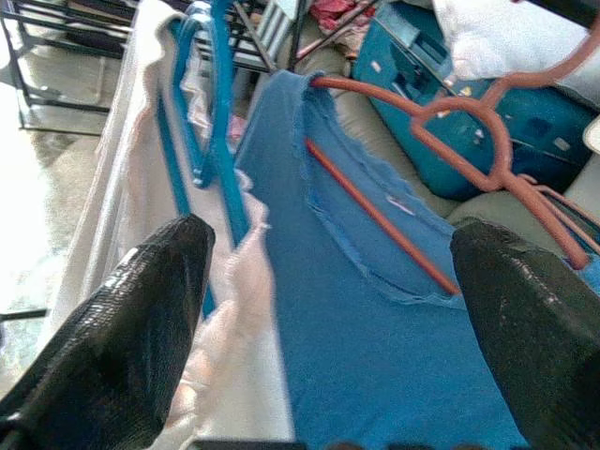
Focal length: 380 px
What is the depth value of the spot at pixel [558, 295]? 6.6cm
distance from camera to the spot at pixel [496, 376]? 8.4cm
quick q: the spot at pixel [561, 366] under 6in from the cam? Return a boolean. true
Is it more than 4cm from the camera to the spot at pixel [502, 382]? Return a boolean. true
